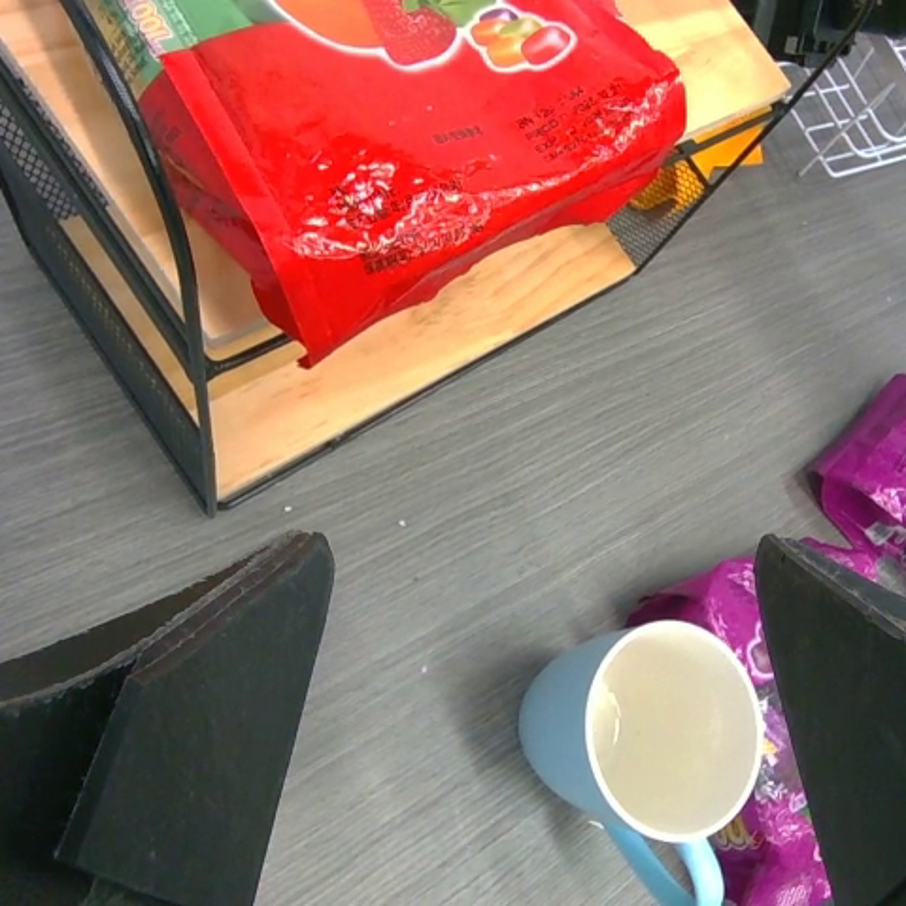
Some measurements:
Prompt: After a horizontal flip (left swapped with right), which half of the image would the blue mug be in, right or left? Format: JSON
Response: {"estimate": "left"}

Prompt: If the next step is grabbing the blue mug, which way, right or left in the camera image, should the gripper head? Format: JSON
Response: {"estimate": "right"}

